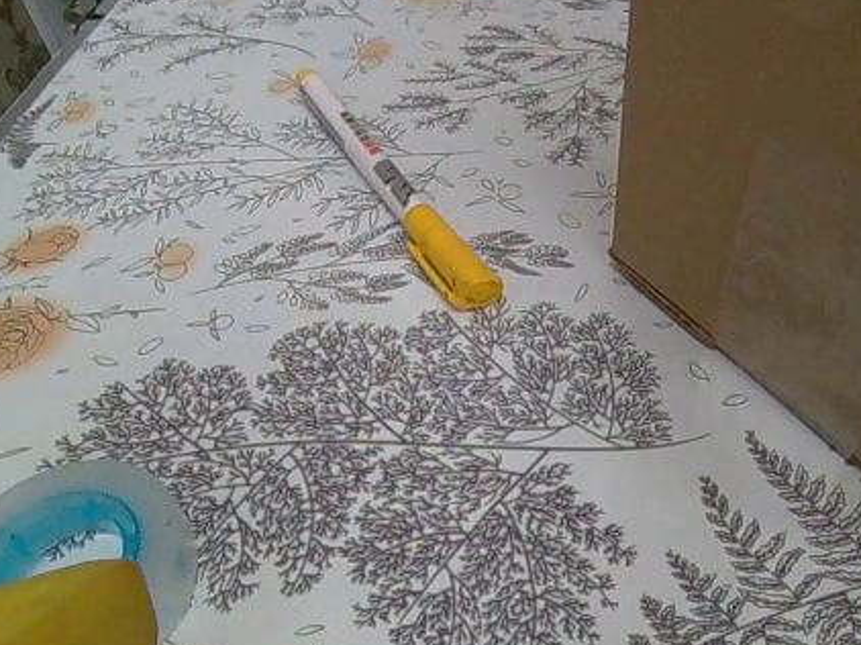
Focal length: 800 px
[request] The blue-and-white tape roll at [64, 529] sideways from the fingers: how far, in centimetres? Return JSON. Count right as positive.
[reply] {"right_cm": -10}
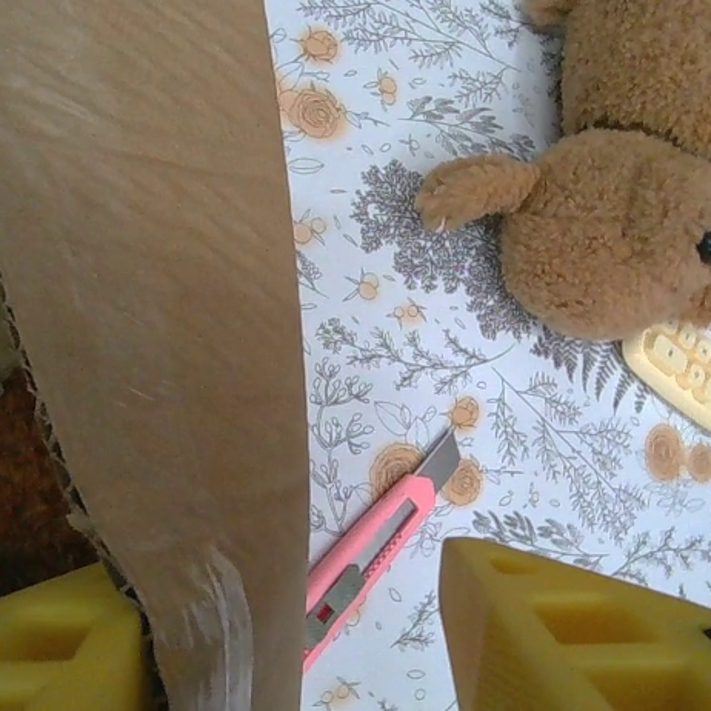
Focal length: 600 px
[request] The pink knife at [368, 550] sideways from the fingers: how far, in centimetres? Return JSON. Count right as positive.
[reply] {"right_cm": 3}
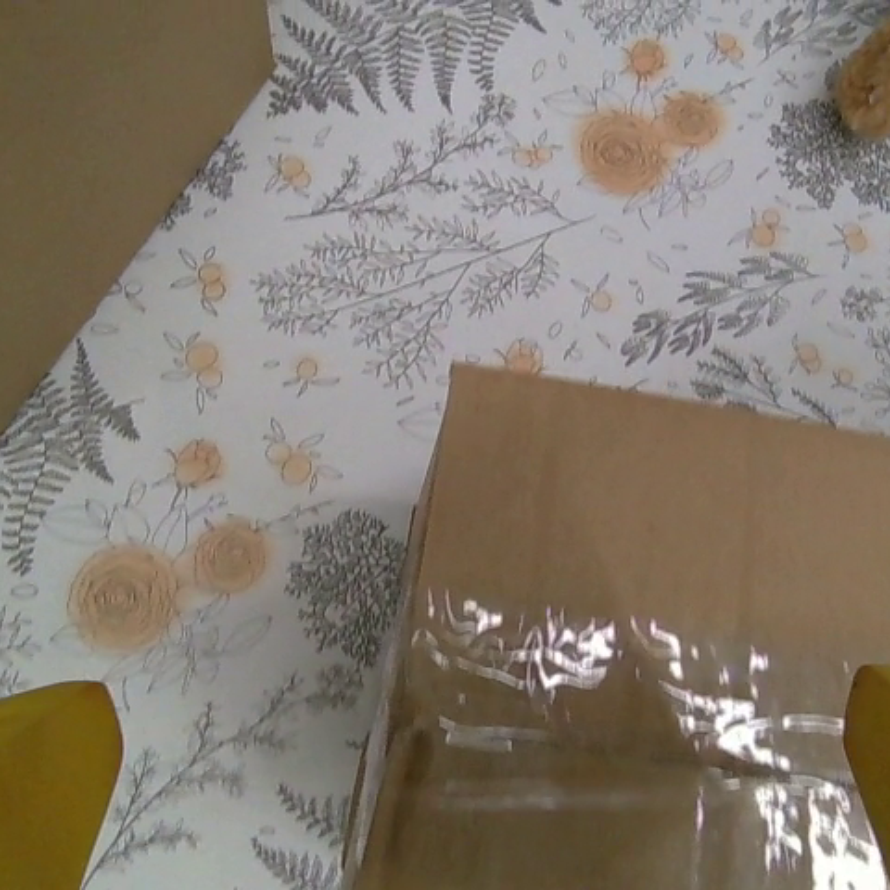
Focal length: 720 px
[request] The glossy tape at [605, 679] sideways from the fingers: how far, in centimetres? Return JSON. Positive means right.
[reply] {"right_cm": 2}
